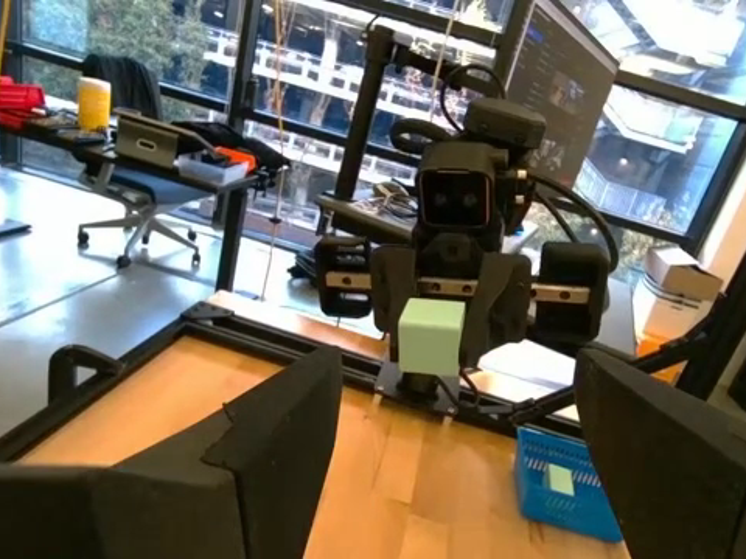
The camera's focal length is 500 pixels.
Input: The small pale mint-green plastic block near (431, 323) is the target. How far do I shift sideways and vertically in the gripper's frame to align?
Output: Left by 2 millimetres, then down by 50 millimetres.
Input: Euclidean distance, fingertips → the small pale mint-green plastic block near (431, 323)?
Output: About 146 millimetres.
